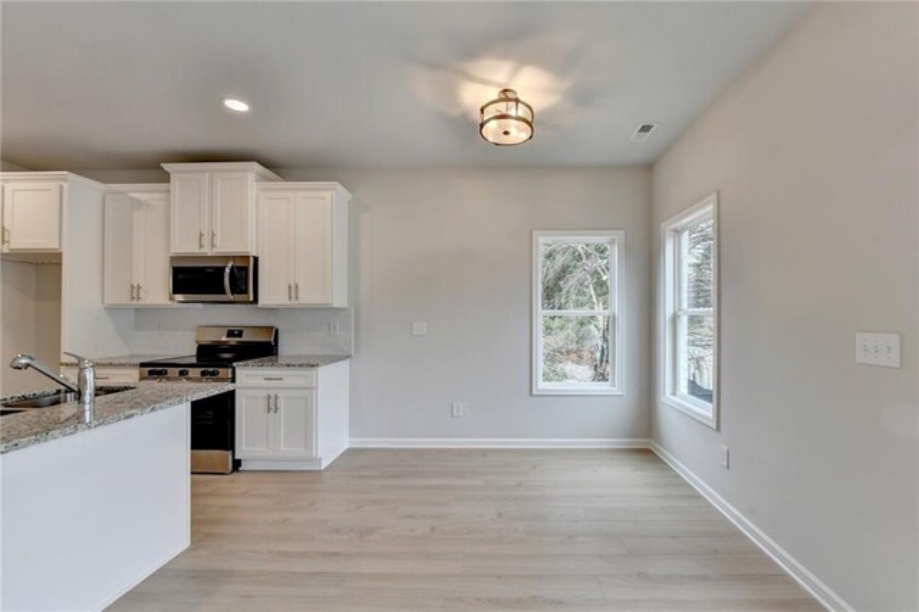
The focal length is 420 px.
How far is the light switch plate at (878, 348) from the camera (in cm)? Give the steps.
Edge pixels: (854, 350), (901, 350)
Actual span ~ 17.5 cm
Span in the image = 901 - 854 = 47 px
Depth = focal length * actual span / span in the image = 420 * 17.5 / 47 = 156.4 cm
